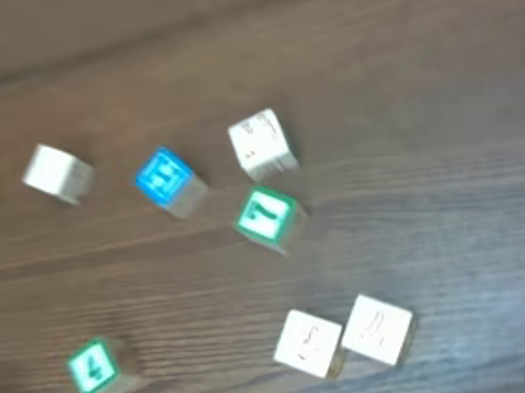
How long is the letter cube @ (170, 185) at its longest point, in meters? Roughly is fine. 0.04
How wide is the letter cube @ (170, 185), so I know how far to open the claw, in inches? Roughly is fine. 1
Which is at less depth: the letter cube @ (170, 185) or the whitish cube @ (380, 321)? whitish cube
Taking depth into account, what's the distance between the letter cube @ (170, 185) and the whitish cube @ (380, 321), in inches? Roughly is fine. 6
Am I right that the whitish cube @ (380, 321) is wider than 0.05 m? no
